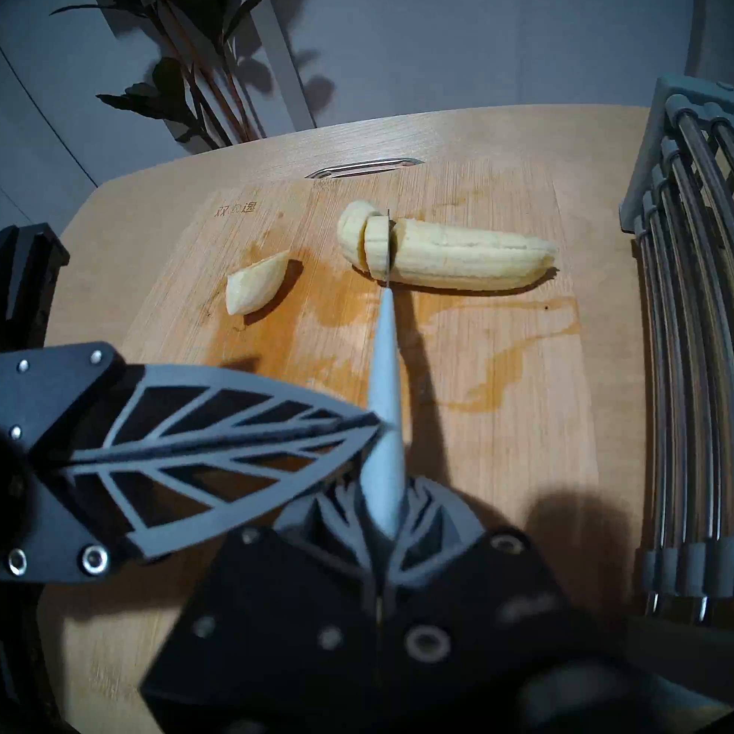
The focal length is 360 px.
Can you estimate how wide the peeled banana at (434, 255) actually is?
around 1.2 inches
Give me the longest visible dimension of the peeled banana at (434, 255).
around 3.9 inches
Can you estimate how far the cutting board at (497, 403) is from the peeled banana at (434, 255)?
around 2.8 inches
